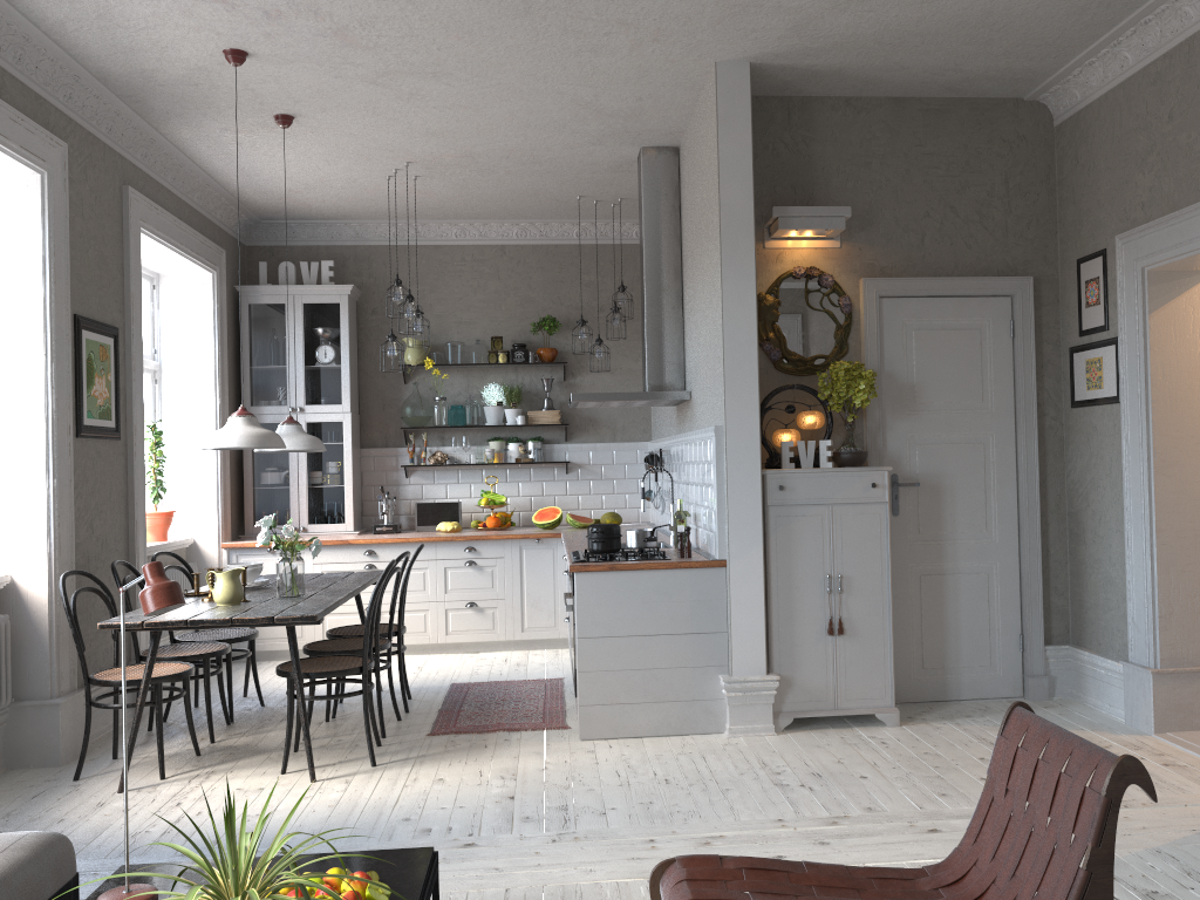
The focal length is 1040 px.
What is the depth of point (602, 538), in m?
5.23
